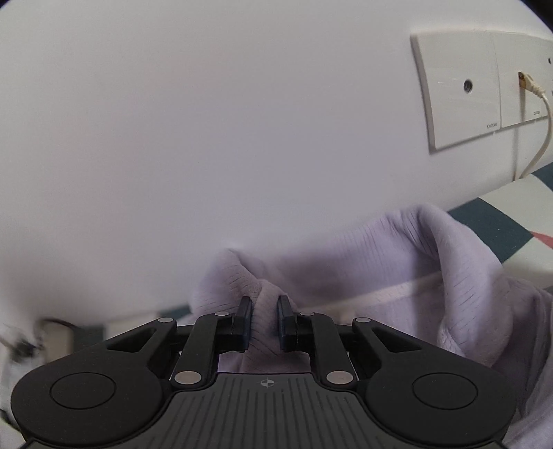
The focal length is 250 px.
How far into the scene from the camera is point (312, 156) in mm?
164

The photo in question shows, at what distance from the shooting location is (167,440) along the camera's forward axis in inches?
1.36

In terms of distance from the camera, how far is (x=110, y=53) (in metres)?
0.104

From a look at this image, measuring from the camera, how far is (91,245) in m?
0.200

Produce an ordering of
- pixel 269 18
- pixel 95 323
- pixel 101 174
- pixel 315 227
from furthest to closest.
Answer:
1. pixel 95 323
2. pixel 315 227
3. pixel 101 174
4. pixel 269 18

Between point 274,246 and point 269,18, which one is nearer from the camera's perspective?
point 269,18

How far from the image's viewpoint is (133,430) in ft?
0.114

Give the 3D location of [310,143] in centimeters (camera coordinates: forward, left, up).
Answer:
(15.7, -3.0, 6.1)

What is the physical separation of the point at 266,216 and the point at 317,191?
42mm

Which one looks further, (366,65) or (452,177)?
(452,177)

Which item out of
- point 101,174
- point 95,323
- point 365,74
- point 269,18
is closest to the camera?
point 269,18

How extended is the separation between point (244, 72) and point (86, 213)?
0.542ft

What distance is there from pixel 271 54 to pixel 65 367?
0.548 ft

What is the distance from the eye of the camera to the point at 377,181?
0.582ft

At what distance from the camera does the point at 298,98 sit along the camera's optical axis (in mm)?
138

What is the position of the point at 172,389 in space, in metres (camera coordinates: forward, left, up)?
(0.052, 0.022, -0.037)

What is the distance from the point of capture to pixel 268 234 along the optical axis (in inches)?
8.05

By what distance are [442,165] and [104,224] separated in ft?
0.938

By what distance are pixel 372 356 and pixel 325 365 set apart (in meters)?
0.016

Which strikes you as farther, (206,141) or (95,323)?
(95,323)

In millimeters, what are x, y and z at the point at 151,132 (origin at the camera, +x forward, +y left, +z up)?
(144, 72, 68)

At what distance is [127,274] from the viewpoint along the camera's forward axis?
8.91 inches

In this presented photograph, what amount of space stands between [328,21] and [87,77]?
151 millimetres
